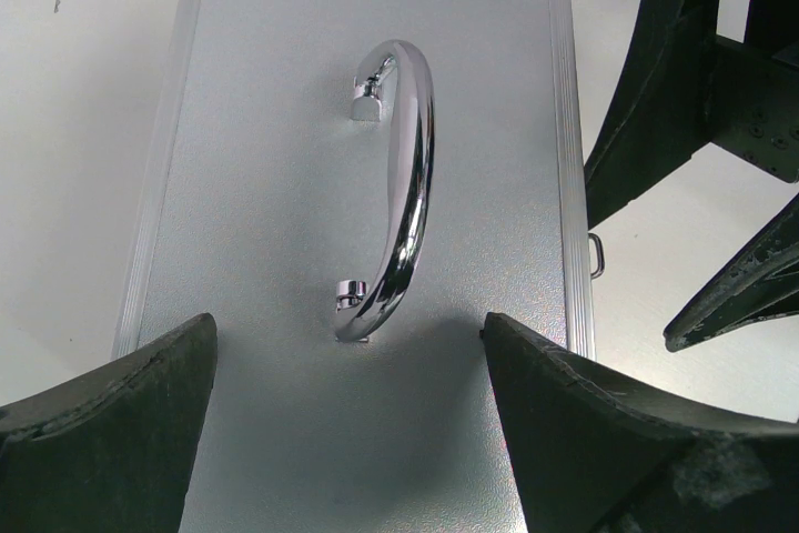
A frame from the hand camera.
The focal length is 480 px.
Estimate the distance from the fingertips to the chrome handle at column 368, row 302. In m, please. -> 0.029 metres
